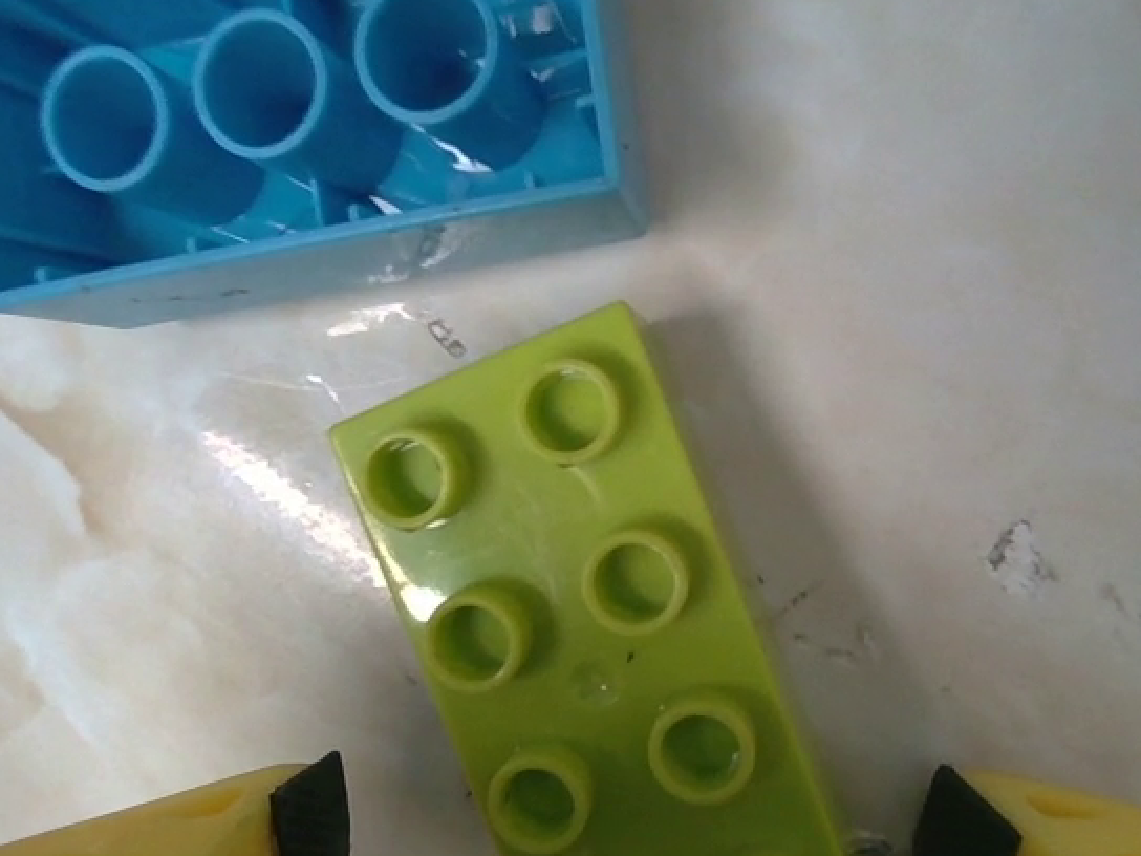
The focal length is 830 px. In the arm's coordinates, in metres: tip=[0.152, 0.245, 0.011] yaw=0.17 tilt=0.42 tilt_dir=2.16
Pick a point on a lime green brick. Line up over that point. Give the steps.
Lime green brick: pixel (609, 695)
Where the gripper would land: (635, 805)
Offset right in the picture ≈ 0.000 m
Offset up in the picture ≈ 0.017 m
Picture right, in the arm's axes = (cos(yaw), sin(yaw)) = (cos(0.17), sin(0.17)) = (0.986, 0.169)
Picture up, in the arm's axes = (-sin(yaw), cos(yaw)) = (-0.169, 0.986)
Move = offset right · picture right + offset up · picture up = 0.000 · (0.986, 0.169) + 0.017 · (-0.169, 0.986) = (-0.003, 0.017) m
Target = tip + move = (0.152, 0.245) + (-0.003, 0.017) = (0.149, 0.262) m
Distance to move = √((-0.003)² + 0.017²) = 0.017 m
Lined up before the move (within 0.02 m)? 0.017 < 0.02, so yes
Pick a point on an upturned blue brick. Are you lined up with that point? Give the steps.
Upturned blue brick: pixel (294, 150)
Where the gripper would land: (635, 805)
Offset right in the picture ≈ -0.028 m
Offset up in the picture ≈ 0.068 m
Picture right, in the arm's axes = (cos(yaw), sin(yaw)) = (cos(0.17), sin(0.17)) = (0.986, 0.169)
Picture up, in the arm's axes = (-sin(yaw), cos(yaw)) = (-0.169, 0.986)
Move = offset right · picture right + offset up · picture up = -0.028 · (0.986, 0.169) + 0.068 · (-0.169, 0.986) = (-0.039, 0.062) m
Target = tip + move = (0.152, 0.245) + (-0.039, 0.062) = (0.113, 0.307) m
Distance to move = √((-0.039)² + 0.062²) = 0.073 m
Lined up (within 0.02 m)? 0.073 ≥ 0.02, so no
